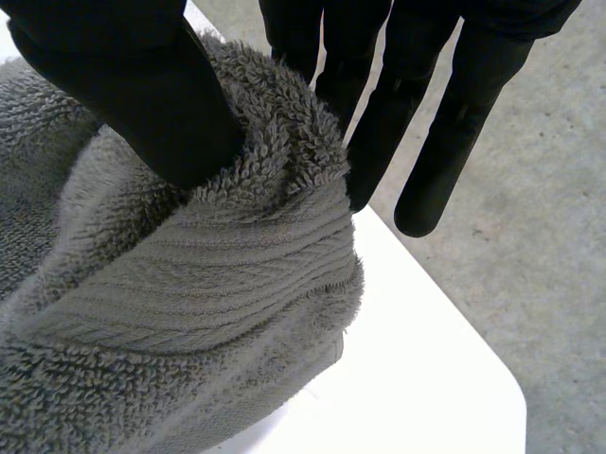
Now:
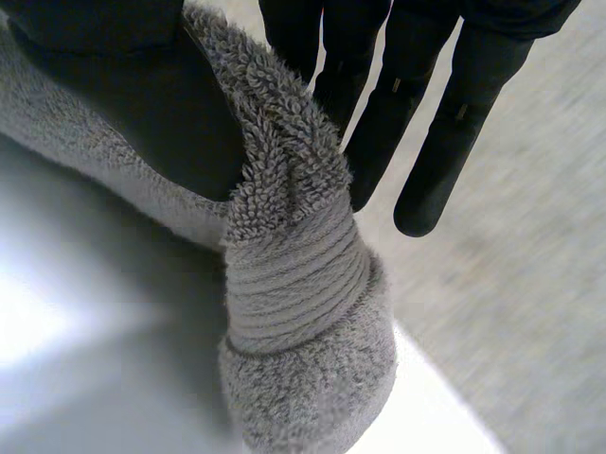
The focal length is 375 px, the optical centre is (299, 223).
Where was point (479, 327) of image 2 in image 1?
[500, 275]
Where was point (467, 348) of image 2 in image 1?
[488, 292]
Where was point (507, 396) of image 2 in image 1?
[522, 332]
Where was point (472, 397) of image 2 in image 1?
[490, 333]
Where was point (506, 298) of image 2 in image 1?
[526, 250]
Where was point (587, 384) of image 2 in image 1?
[595, 325]
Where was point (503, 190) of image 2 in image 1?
[529, 151]
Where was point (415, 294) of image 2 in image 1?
[443, 245]
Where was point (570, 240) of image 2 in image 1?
[591, 199]
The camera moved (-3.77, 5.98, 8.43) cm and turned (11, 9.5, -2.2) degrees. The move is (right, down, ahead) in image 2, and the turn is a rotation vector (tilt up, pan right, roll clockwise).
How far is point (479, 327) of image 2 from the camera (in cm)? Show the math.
In image 1: (500, 275)
Lens distortion: small
With the camera's turn undone = (500, 275) rotated by (-11, -9.5, 2.2) degrees = (430, 351)
Shift in x = 430 - 479 = -49 px
Pixels from centre = 430 - 299 = 131 px
Depth = (focal length · move right - pixels from centre · move ahead) / shift = (375 · (-3.77) - 131 · 8.43) / (-49) = (-1413.75 - 1104.33) / (-49) = -2518.08 / (-49) = 51.4 cm
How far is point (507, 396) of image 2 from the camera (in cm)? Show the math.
In image 1: (522, 332)
Lens distortion: small
With the camera's turn undone = (522, 332) rotated by (-11, -9.5, 2.2) degrees = (452, 411)
Shift in x = 452 - 507 = -55 px
Pixels from centre = 452 - 299 = 153 px
Depth = (focal length · move right - pixels from centre · move ahead) / shift = (375 · (-3.77) - 153 · 8.43) / (-55) = (-1413.75 - 1289.79) / (-55) = -2703.54 / (-55) = 49.2 cm
